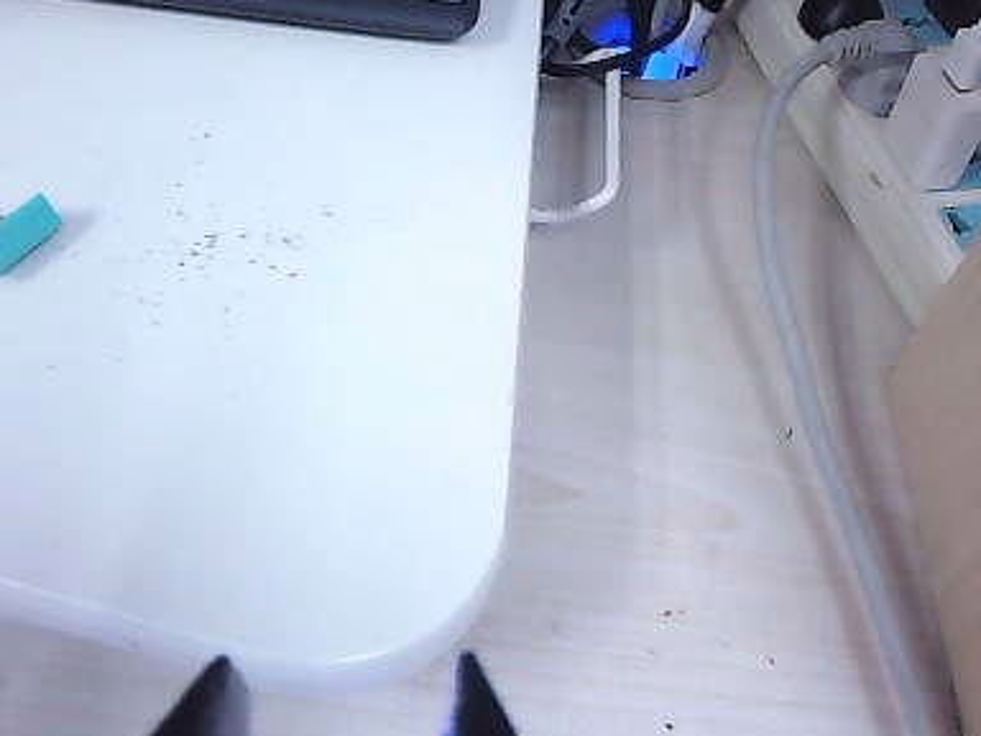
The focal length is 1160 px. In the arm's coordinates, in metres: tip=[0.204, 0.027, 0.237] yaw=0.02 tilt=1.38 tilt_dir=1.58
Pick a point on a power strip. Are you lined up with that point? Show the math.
Power strip: pixel (877, 164)
Going straight down, the gripper lands: below the image
Gap right in the image: about 0.180 m
Gap up in the image: about 0.305 m
Image right, in the arm's axes = (cos(yaw), sin(yaw)) = (cos(0.02), sin(0.02)) = (1.000, 0.020)
Image up, in the arm's axes = (-sin(yaw), cos(yaw)) = (-0.020, 1.000)
Move = gap right * image right + gap up * image up = 0.180 * (1.000, 0.020) + 0.305 * (-0.020, 1.000) = (0.174, 0.309) m
New position = tip + move = (0.204, 0.027) + (0.174, 0.309) = (0.378, 0.336) m
Length of the move = sqrt(0.174^2 + 0.309^2) = 0.355 m
Lined up (within 0.02 m)? 0.355 >= 0.02, so no
